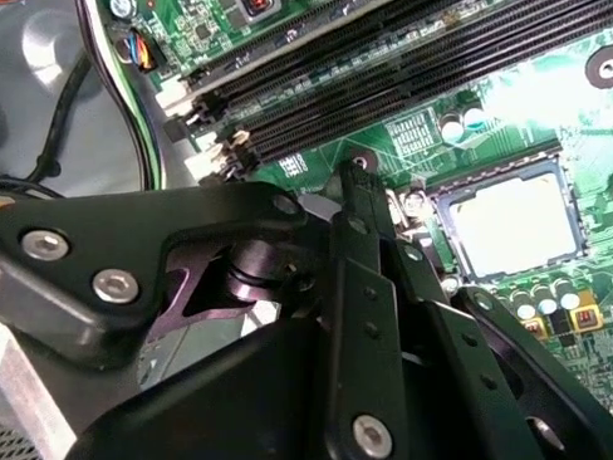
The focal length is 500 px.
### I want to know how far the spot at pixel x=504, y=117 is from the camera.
Depth: 0.146 meters.

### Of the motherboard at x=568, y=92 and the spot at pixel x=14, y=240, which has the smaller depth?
The spot at pixel x=14, y=240 is nearer the lens.

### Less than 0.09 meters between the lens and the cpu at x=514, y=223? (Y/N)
N

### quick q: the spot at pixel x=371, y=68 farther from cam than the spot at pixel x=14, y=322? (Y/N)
Y

